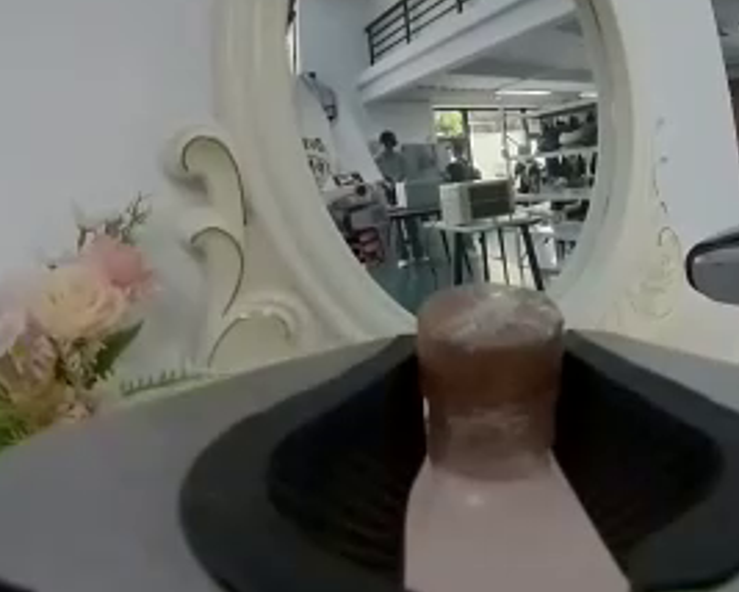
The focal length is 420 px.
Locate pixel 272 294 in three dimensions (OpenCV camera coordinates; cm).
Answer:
(-7.2, 0.0, 33.1)

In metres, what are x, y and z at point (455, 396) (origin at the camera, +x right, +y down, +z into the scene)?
(0.021, 0.026, 0.111)

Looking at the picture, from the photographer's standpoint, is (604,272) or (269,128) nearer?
(269,128)

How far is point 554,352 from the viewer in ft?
0.33

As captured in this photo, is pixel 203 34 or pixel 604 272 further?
pixel 604 272

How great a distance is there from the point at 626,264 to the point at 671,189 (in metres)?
0.18

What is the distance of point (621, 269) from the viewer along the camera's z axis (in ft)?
1.65

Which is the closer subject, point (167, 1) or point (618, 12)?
point (167, 1)

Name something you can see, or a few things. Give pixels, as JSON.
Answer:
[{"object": "small container", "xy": [494, 493]}]

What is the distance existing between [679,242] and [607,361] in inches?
25.96

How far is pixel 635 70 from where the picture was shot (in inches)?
17.96

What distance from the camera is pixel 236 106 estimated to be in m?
0.28

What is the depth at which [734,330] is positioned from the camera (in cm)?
67.7

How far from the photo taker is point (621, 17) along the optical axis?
429 millimetres

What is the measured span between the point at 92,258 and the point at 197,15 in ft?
0.63

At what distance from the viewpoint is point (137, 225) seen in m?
0.29

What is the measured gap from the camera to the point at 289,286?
33.3cm

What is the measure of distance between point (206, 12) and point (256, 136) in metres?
0.10
